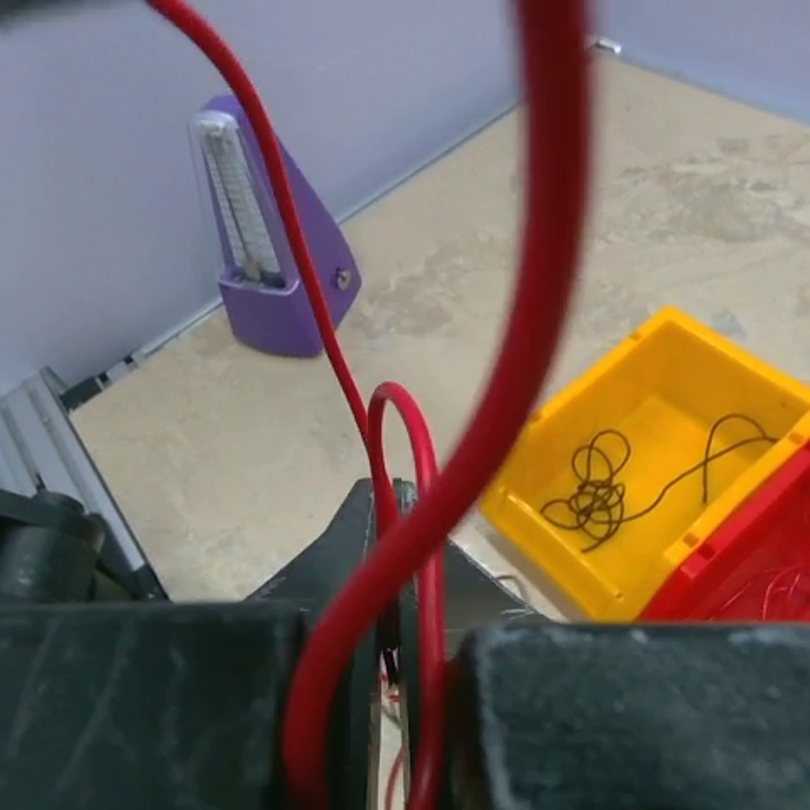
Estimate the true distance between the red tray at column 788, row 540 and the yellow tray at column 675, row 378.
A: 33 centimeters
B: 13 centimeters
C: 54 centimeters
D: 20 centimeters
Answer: B
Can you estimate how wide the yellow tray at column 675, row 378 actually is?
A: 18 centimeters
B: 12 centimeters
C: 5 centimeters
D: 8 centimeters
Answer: B
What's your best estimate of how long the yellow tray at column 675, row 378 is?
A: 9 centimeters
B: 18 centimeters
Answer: B
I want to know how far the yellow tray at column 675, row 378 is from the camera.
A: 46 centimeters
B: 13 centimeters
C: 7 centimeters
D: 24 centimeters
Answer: A
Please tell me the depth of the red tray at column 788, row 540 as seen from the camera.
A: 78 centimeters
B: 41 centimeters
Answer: B
